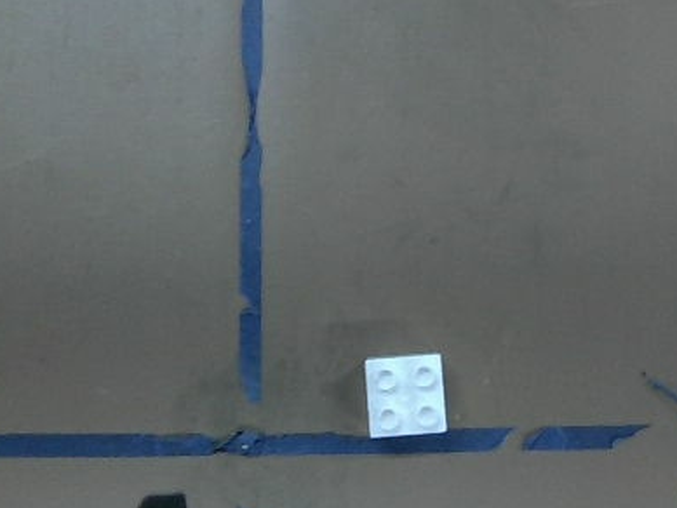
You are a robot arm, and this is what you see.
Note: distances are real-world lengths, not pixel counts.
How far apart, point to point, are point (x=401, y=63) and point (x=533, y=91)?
0.061 m
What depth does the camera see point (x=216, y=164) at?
0.364 m
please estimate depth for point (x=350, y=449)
0.353 m
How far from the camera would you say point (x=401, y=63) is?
0.361 m
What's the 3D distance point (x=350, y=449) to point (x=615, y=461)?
0.114 m
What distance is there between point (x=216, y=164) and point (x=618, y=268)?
0.185 m
